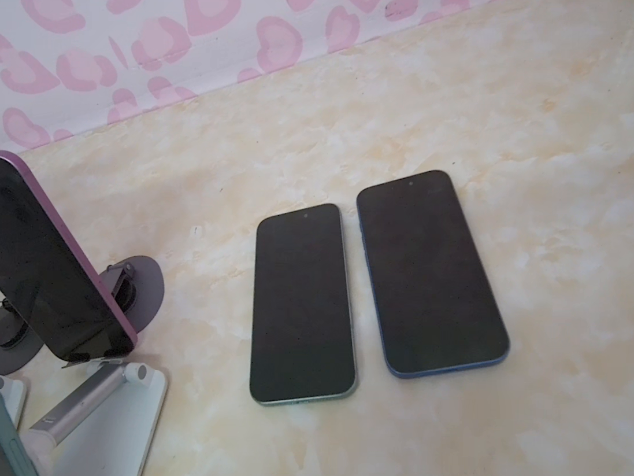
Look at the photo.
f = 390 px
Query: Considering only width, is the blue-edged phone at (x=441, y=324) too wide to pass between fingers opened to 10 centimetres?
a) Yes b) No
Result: b)
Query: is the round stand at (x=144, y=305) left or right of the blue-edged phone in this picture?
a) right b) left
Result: b)
